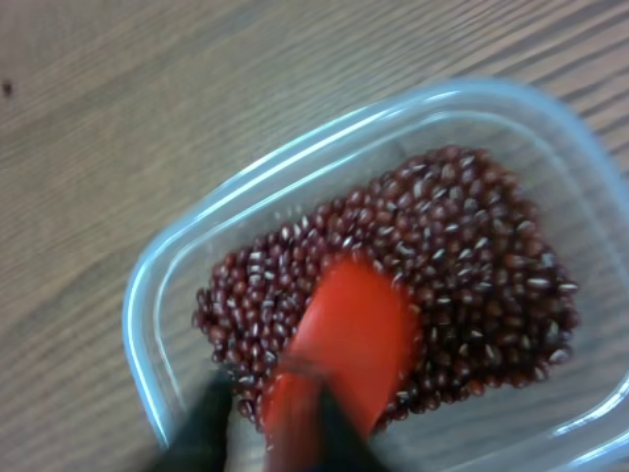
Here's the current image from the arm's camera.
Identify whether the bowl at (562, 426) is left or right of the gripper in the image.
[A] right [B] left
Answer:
[A] right
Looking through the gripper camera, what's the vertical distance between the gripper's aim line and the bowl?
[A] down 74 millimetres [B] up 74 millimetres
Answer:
[A] down 74 millimetres
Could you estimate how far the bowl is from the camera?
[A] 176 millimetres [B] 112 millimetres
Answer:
[A] 176 millimetres
